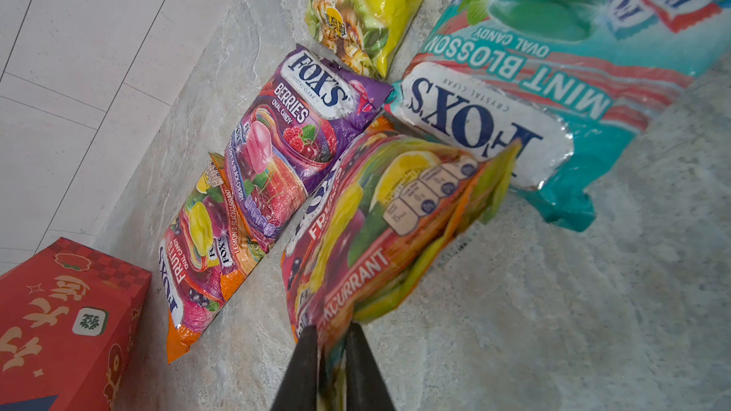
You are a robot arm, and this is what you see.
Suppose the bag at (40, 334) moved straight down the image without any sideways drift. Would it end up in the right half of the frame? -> no
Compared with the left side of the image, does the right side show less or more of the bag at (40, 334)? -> less
